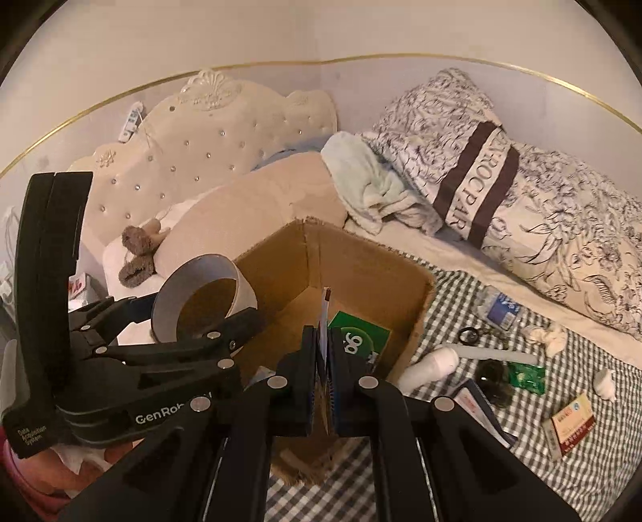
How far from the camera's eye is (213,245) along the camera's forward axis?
44.7 centimetres

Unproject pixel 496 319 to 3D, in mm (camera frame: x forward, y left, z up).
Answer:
(337, -296, -85)

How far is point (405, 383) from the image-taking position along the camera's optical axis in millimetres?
292

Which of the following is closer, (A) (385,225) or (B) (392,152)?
(B) (392,152)

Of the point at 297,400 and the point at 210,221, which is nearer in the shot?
the point at 297,400

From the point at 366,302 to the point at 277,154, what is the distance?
976 mm

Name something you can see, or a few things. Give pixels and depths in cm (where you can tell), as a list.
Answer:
- cardboard box (361, 257): 34.3 cm
- sachet (324, 317)

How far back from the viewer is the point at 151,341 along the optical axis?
378mm

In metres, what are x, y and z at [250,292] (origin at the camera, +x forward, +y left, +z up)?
(0.161, 0.047, -0.016)

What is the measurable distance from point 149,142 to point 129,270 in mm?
626

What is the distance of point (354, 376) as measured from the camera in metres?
0.084

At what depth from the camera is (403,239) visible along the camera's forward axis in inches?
23.51

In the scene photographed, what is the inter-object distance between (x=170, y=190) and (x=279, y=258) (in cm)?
84.0

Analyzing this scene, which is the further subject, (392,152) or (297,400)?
(392,152)

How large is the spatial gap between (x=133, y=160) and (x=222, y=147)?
42.5cm

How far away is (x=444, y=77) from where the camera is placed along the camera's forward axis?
59.7cm

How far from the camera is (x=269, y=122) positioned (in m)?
1.107

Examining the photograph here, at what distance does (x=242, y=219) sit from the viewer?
19.02 inches
